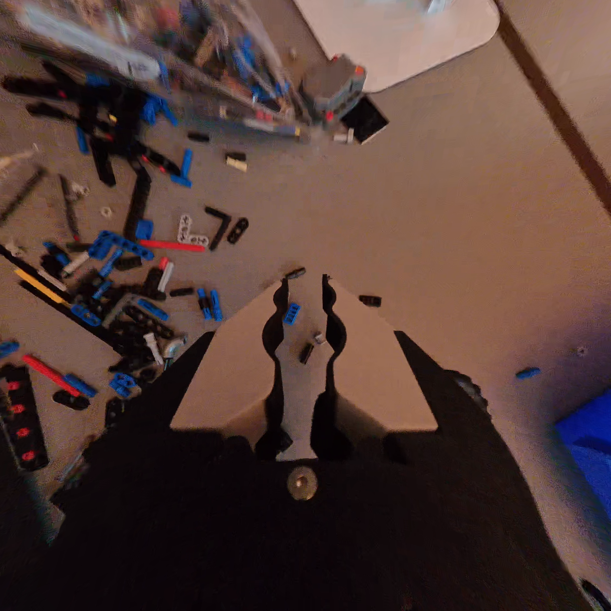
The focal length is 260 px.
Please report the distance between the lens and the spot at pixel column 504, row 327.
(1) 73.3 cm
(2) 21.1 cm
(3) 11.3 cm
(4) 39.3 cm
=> (2) 21.1 cm
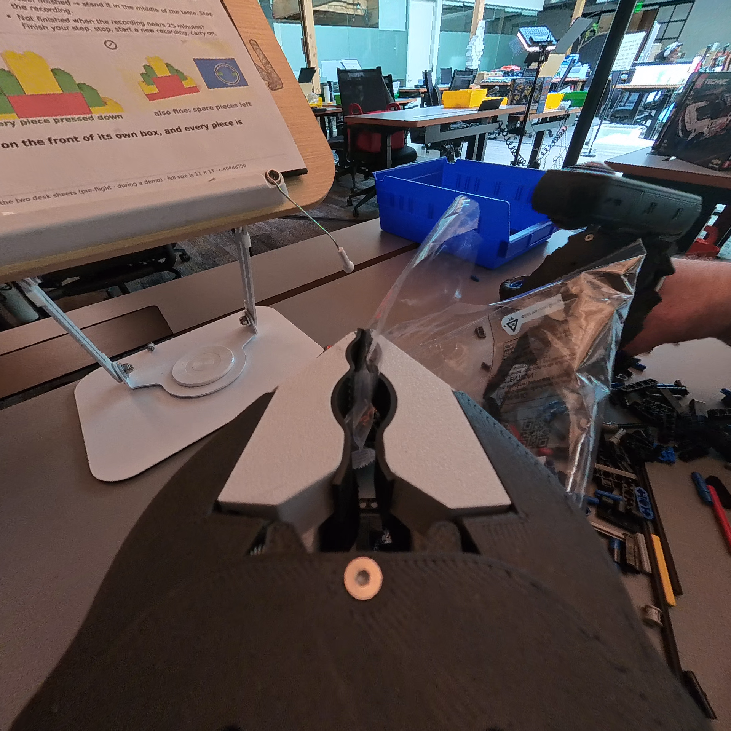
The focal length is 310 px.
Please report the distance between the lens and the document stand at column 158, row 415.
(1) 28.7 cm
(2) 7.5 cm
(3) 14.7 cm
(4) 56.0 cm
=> (1) 28.7 cm
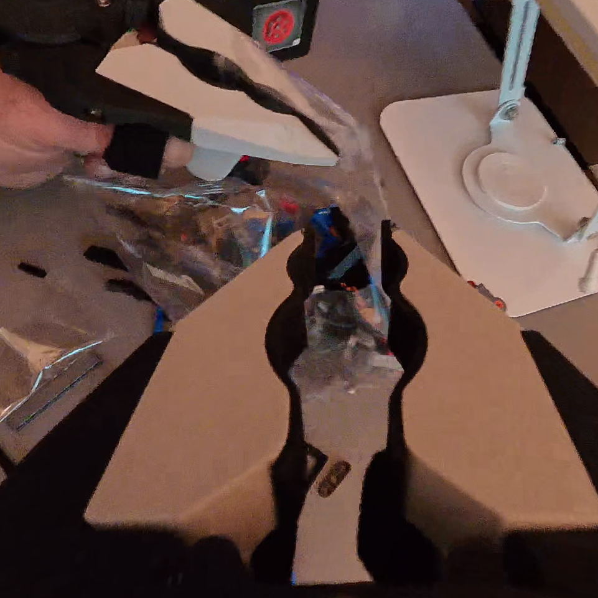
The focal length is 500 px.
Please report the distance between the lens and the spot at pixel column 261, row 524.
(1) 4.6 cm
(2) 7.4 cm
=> (2) 7.4 cm
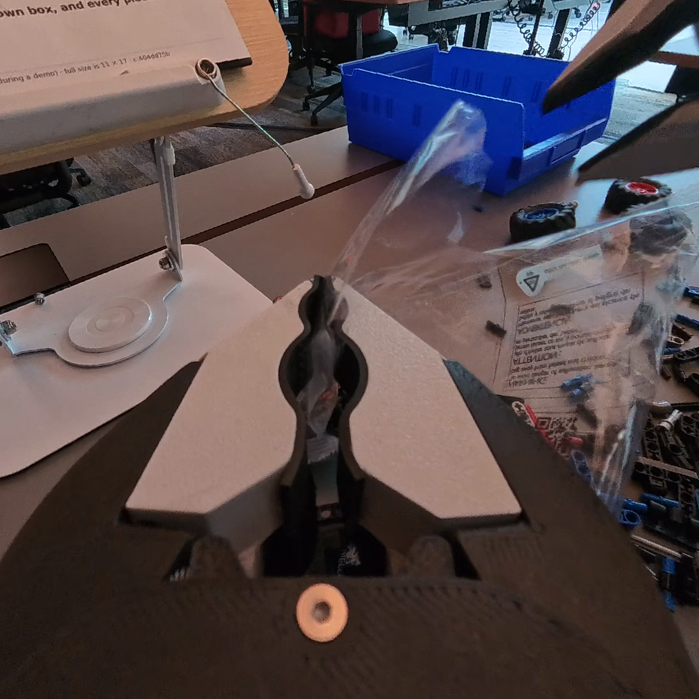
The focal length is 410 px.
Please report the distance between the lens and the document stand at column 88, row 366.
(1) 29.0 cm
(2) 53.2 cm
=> (1) 29.0 cm
